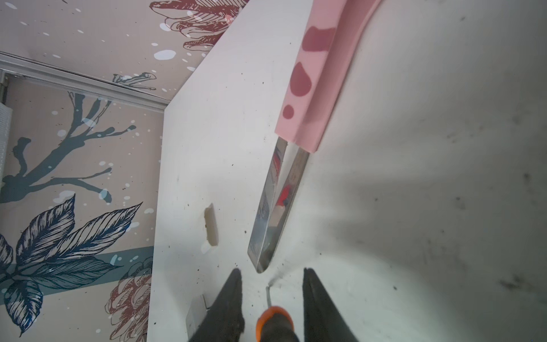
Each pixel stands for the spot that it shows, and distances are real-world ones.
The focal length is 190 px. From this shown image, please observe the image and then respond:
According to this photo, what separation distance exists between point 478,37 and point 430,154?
0.049 meters

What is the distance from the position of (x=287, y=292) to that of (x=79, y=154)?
706mm

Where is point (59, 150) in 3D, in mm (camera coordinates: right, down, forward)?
(-588, -44, 527)

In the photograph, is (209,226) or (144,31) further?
(144,31)

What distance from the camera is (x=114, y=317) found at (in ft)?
1.957

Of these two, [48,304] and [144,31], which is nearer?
[144,31]

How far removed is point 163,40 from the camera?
387 millimetres

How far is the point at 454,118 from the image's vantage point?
0.280 ft

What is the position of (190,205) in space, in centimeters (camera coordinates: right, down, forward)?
(-15.3, 6.6, 35.7)

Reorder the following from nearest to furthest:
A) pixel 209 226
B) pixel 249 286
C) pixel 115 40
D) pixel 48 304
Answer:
pixel 249 286, pixel 209 226, pixel 115 40, pixel 48 304

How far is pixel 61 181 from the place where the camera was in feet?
1.736

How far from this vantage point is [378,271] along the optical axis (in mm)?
105

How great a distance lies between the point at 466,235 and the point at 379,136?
0.056m

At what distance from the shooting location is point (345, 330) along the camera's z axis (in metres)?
0.060

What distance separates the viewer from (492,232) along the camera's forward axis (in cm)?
7.5

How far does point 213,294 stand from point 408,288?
0.803 ft

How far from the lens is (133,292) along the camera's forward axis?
24.67 inches

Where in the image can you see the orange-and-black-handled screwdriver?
(274, 315)
